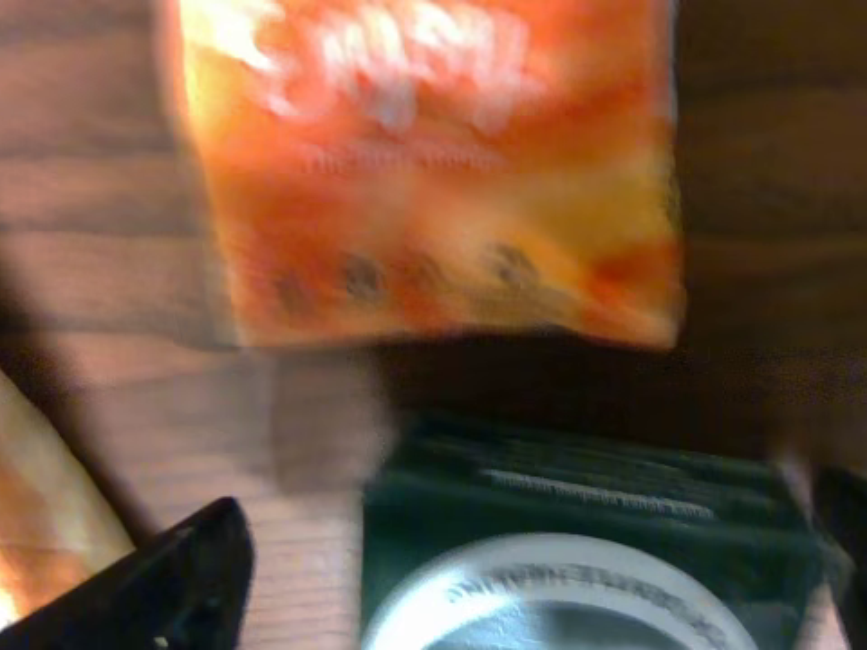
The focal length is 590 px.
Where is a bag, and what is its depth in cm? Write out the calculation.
Pixel: (430, 136)
Edges: (203, 173), (671, 173)
Size in the image = 671 - 203 = 468 px
Actual size ≈ 5.1 cm
Distance = focal length × actual size / size in the image = 590 × 5.1 / 468 = 6.4 cm
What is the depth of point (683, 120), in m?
0.083
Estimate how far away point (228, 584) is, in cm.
8.0
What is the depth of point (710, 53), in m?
0.080
